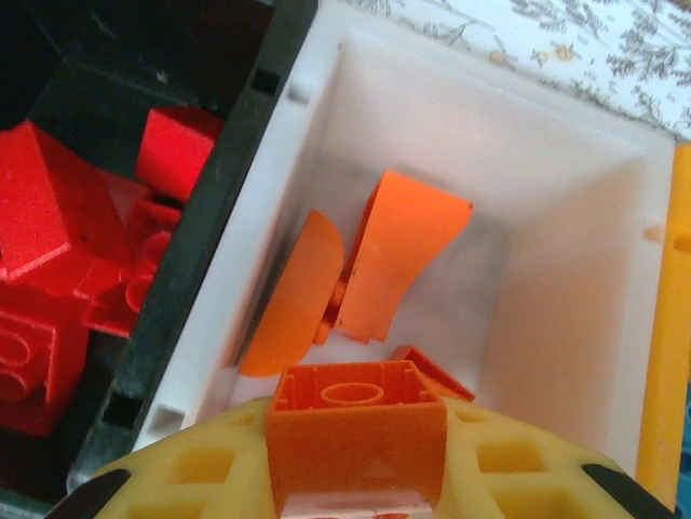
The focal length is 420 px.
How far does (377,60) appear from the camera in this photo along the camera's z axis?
128mm

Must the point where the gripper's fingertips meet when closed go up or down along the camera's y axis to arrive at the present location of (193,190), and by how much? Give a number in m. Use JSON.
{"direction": "up", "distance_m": 0.053}

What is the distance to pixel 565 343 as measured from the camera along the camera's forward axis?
0.482 ft

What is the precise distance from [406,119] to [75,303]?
13.1 centimetres

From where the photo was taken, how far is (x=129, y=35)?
0.482ft

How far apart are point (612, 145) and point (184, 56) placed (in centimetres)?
14.6

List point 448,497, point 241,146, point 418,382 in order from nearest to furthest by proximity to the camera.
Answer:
point 448,497, point 418,382, point 241,146

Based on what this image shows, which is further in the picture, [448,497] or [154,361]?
[154,361]

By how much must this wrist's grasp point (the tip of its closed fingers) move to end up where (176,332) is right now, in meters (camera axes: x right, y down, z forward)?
(-0.041, -0.019, 0.003)

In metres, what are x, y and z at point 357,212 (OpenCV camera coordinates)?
(0.004, -0.020, 0.185)

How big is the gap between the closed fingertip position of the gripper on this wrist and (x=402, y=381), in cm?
1.4

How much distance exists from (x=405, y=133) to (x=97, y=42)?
12.3cm

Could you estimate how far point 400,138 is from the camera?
15.9 cm

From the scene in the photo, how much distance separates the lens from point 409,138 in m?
0.157

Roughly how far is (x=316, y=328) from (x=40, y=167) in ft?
0.319

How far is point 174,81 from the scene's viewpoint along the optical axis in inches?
6.51

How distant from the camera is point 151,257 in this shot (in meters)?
0.151

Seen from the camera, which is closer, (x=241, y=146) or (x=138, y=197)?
(x=241, y=146)

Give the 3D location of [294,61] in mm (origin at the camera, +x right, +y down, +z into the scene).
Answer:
(-15, -55, 117)

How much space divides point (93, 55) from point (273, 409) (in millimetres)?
171

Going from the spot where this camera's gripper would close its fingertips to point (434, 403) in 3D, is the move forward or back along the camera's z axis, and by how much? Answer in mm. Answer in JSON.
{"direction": "back", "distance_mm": 21}

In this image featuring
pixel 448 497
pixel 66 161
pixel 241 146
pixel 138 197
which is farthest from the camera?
pixel 138 197

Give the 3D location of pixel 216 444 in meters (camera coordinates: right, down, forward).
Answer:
(-0.023, 0.032, 0.071)

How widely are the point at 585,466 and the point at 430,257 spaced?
3.98 inches

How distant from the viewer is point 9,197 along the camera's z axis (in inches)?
4.75

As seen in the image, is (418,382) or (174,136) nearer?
(418,382)

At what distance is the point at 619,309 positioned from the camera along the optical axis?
129 millimetres
